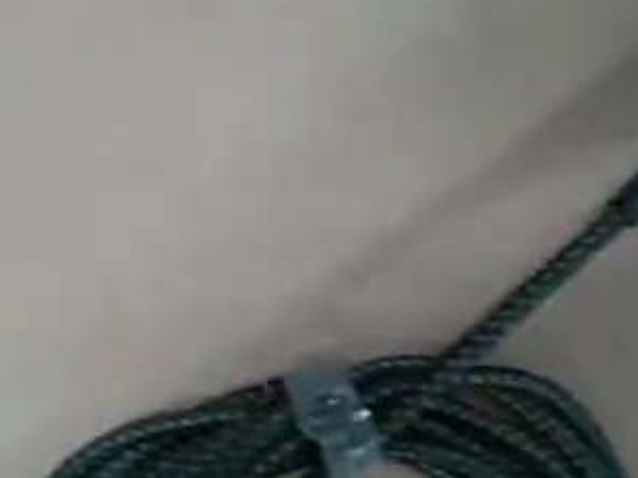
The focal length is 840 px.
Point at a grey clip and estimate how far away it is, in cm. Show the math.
Location: (330, 414)
Edges: (308, 366), (363, 476)
Size in the image = sqrt((363 - 308)^2 + (476 - 366)^2) = 123 px
Real size ≈ 2.5 cm
Depth = focal length * real size / size in the image = 840 * 2.5 / 123 = 17.1 cm
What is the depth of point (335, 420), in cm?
16.6
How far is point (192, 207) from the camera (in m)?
0.175
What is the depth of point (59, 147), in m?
0.175
